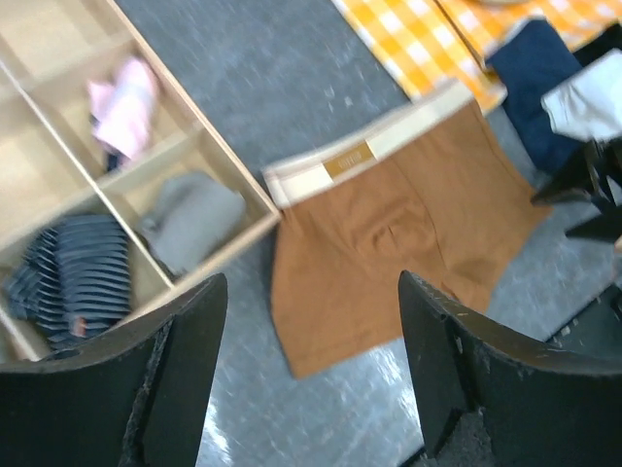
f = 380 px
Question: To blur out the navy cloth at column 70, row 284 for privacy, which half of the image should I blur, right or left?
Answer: Left.

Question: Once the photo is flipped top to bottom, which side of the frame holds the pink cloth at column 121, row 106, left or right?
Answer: Left.

